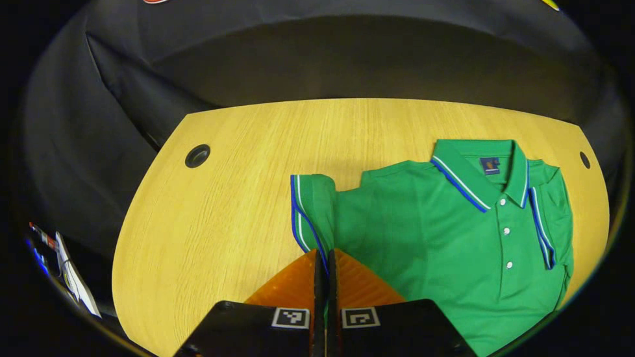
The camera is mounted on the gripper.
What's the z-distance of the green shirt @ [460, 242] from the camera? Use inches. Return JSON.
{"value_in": 6.5}

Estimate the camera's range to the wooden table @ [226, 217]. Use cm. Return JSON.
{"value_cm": 23.2}

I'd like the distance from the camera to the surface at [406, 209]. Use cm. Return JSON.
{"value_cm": 20.4}

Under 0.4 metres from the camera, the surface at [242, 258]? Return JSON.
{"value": true}

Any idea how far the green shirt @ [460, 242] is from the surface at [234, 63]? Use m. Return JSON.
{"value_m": 0.426}

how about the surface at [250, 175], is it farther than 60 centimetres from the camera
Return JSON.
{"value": false}

